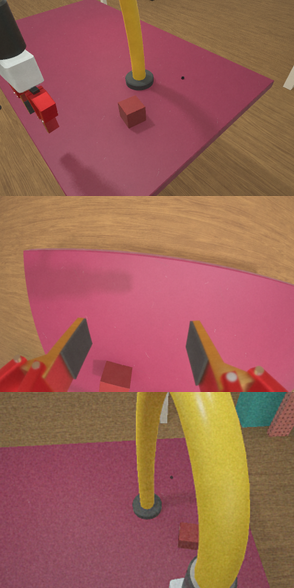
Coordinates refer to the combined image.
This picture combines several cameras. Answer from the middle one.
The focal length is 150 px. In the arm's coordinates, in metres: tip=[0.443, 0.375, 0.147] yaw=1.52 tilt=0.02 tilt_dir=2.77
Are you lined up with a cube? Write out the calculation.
Cube: pixel (115, 378)
Where the gripper would land: (144, 284)
Offset right in the image ≈ -0.052 m
Offset up in the image ≈ -0.161 m
Image right, in the arm's axes = (cos(yaw), sin(yaw)) = (cos(1.52), sin(1.52)) = (0.051, 0.999)
Image up, in the arm's axes = (-sin(yaw), cos(yaw)) = (-0.999, 0.051)
Move = offset right · image right + offset up · image up = -0.052 · (0.051, 0.999) + (-0.161) · (-0.999, 0.051) = (0.158, -0.060) m
New position = tip + move = (0.443, 0.375) + (0.158, -0.060) = (0.601, 0.315) m
Distance to move = √(0.158² + (-0.060)²) = 0.169 m
Lined up (within 0.02 m)? 0.169 ≥ 0.02, so no
